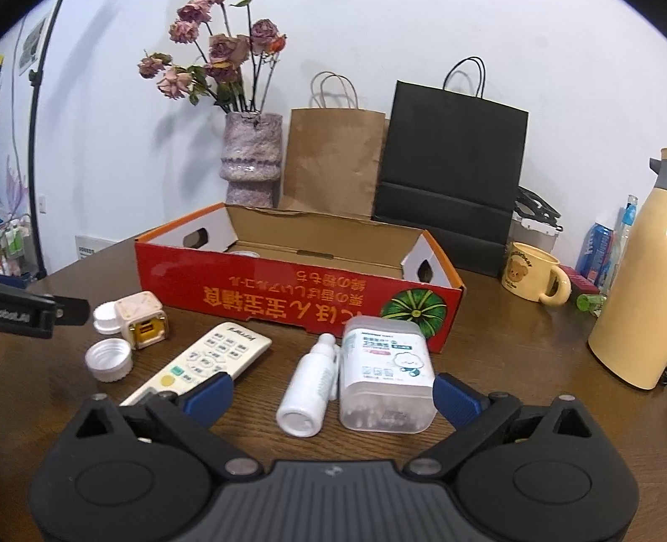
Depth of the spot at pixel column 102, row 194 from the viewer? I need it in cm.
Maybe 88.7 centimeters.

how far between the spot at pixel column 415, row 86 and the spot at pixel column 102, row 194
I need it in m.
Roughly 1.069 meters.

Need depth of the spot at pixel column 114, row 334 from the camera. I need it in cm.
Close to 24.4 centimeters.

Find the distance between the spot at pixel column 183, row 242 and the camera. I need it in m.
The spot at pixel column 183, row 242 sits about 0.369 meters away.

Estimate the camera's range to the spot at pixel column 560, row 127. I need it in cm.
The spot at pixel column 560, row 127 sits about 50.6 centimeters away.

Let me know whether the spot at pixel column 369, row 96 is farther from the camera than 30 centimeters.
Yes.

